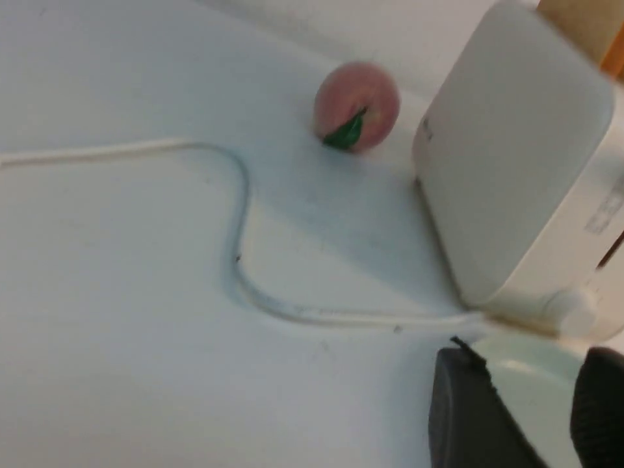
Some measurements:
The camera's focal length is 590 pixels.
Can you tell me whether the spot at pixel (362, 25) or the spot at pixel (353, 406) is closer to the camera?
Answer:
the spot at pixel (353, 406)
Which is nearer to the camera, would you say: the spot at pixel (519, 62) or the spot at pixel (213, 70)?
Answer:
the spot at pixel (519, 62)
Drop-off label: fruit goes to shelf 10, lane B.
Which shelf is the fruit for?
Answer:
The fruit is for shelf 10.
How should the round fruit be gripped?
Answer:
Gently, around its sides.
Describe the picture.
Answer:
A dark gripper is above a white surface holding a pinkish-red fruit with a green leaf, a white cord, a white boxy appliance and a pale green round dish.
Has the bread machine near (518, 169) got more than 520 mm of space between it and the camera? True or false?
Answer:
false
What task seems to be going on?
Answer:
The gripper seems to be working near the pale green dish and the white appliance, but the exact task isn't clear.
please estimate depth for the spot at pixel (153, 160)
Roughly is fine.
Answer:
approx. 402 mm
